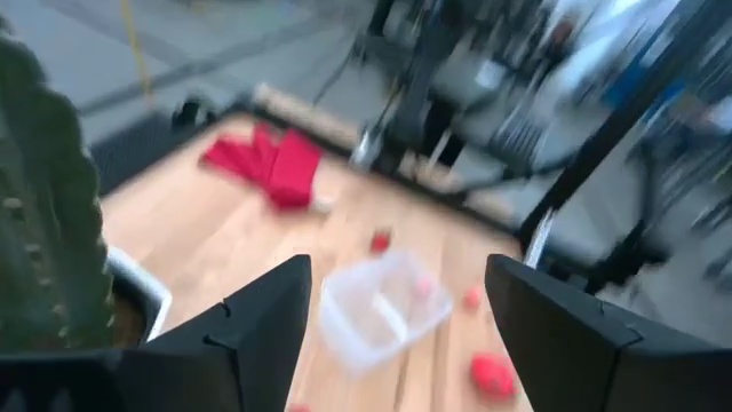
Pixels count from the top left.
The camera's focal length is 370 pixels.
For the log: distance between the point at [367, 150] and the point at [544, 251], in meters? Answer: 0.470m
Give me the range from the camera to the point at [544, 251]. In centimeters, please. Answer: 85.3cm
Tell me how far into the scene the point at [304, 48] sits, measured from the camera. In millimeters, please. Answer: 2980mm
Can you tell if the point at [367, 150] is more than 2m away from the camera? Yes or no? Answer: No
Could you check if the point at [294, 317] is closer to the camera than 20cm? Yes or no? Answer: Yes
